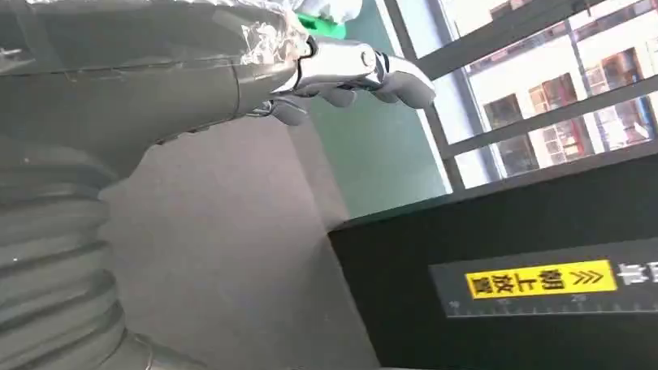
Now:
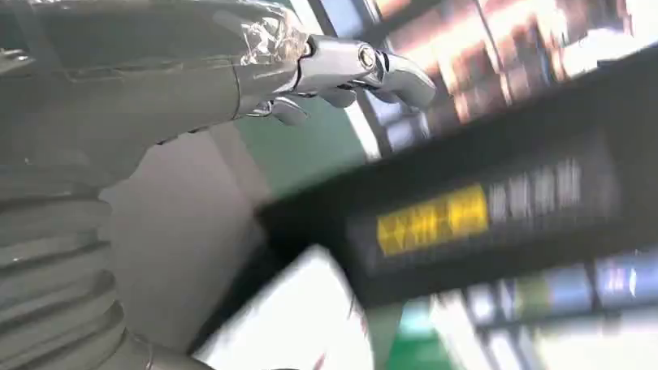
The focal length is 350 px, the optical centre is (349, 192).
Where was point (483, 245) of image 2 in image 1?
[605, 317]
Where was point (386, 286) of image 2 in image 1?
[467, 341]
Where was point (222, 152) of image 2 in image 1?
[305, 167]
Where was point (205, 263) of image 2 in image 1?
[276, 284]
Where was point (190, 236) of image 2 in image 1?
[265, 254]
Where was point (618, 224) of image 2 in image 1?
out of view
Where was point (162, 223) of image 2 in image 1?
[240, 237]
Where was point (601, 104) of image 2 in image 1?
out of view
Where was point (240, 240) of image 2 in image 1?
[312, 263]
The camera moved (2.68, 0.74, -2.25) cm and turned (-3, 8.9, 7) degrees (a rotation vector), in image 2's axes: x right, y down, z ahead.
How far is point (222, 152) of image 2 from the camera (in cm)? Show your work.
Match in image 1: (305, 167)
Lens distortion: small
With the camera's turn undone = (305, 167) rotated by (3, -8.9, -7) degrees = (244, 157)
Parallax in x = 244 - 222 = 22 px
Pixels from centre = 244 - 349 = -105 px
Depth = (focal length * move right - pixels from centre * move ahead) / parallax = (350 * 2.68 - (-105) * (-2.25)) / 22 = (938 - 236.25) / 22 = 701.75 / 22 = 31.9 cm
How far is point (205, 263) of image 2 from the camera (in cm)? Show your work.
Match in image 1: (276, 284)
Lens distortion: small
With the camera's turn undone = (276, 284) rotated by (3, -8.9, -7) degrees = (230, 280)
Parallax in x = 230 - 205 = 25 px
Pixels from centre = 230 - 349 = -119 px
Depth = (focal length * move right - pixels from centre * move ahead) / parallax = (350 * 2.68 - (-119) * (-2.25)) / 25 = (938 - 267.75) / 25 = 670.25 / 25 = 26.8 cm
